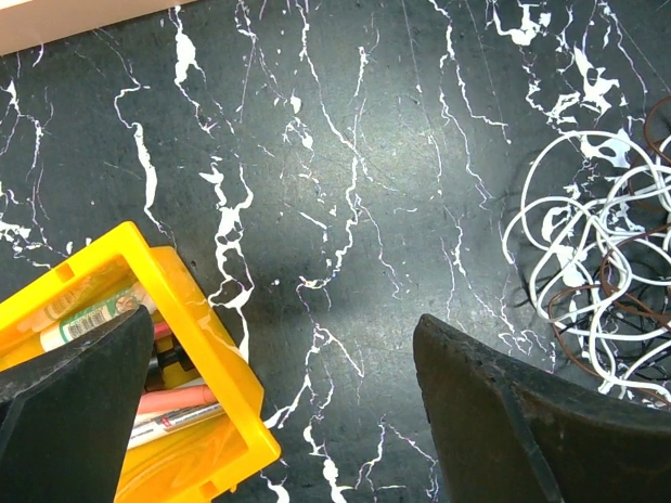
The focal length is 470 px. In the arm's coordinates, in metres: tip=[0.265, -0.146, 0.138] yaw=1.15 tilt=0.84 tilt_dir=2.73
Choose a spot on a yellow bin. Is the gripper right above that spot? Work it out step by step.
Yellow bin: pixel (191, 465)
Spot straight below the gripper: (283, 286)
Offset right in the image ≈ -0.043 m
Offset up in the image ≈ -0.080 m
Image right, in the arm's axes = (cos(yaw), sin(yaw)) = (cos(1.15), sin(1.15)) = (0.408, 0.913)
Image up, in the arm's axes = (-sin(yaw), cos(yaw)) = (-0.913, 0.408)
Move = offset right × image right + offset up × image up = -0.043 × (0.408, 0.913) + (-0.080) × (-0.913, 0.408) = (0.055, -0.072) m
Target = tip + move = (0.265, -0.146) + (0.055, -0.072) = (0.320, -0.218) m
Length of the move = √(0.055² + (-0.072)²) = 0.091 m
Lined up (within 0.02 m)? 0.091 ≥ 0.02, so no
